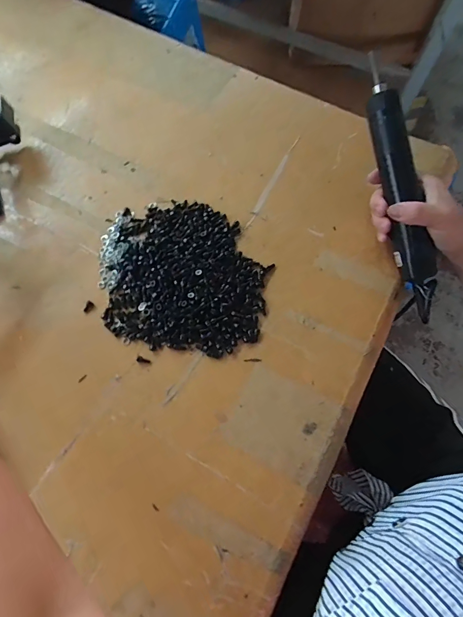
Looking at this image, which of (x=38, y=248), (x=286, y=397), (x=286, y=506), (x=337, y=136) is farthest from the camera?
(x=337, y=136)

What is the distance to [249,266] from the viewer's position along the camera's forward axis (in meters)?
0.421

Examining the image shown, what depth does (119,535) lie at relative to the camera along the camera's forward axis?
1.107 feet

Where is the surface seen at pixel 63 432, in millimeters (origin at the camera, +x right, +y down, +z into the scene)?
(-165, 122, 367)

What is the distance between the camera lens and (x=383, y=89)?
0.378 meters

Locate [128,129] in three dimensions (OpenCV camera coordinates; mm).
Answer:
(-134, -232, 483)

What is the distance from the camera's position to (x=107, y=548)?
332mm

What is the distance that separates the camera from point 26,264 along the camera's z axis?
0.424 metres

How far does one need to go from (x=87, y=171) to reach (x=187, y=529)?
41.6 centimetres

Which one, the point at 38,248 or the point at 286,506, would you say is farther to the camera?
the point at 38,248

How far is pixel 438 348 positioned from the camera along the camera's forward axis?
135.1 cm

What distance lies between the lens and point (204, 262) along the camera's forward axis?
1.363 ft

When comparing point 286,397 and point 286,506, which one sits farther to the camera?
point 286,397

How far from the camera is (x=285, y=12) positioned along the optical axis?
5.004 feet

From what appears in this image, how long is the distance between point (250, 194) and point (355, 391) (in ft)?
0.851

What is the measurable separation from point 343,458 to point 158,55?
650mm

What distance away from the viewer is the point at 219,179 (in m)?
0.462

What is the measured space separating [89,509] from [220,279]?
0.834 ft

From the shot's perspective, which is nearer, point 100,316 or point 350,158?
point 100,316

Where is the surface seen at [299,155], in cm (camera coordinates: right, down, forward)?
(8.6, -19.5, 47.5)

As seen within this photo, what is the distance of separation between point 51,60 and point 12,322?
1.255 feet

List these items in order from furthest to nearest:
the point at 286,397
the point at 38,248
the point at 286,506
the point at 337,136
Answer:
the point at 337,136 > the point at 38,248 > the point at 286,397 > the point at 286,506

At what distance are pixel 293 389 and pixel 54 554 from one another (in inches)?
9.50
